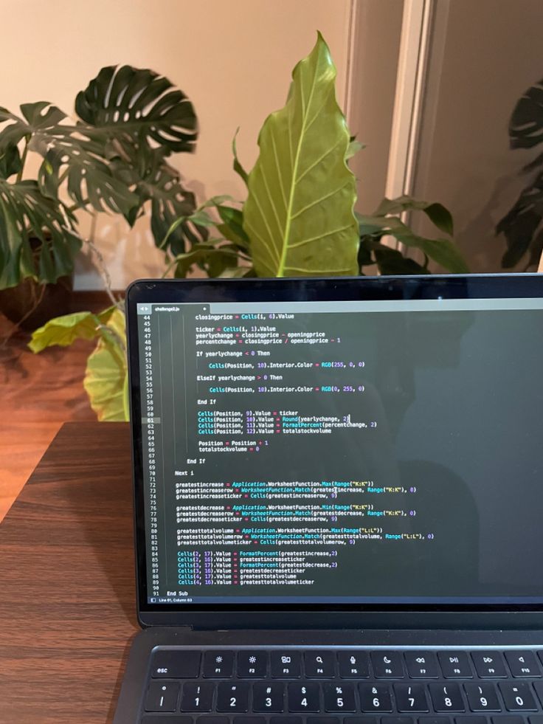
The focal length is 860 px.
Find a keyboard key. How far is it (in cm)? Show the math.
Position in the image: (175, 664)
Edges: (150, 665), (199, 663)
Span in pixels = √((199 - 150)² + (665 - 663)²) = 49 px
Actual span ≈ 2.6 cm
Distance from the camera = focal length · actual span / span in pixels = 860 · 2.6 / 49 = 45.6 cm
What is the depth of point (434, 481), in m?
0.470
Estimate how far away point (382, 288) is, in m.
0.456
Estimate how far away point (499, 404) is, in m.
0.465
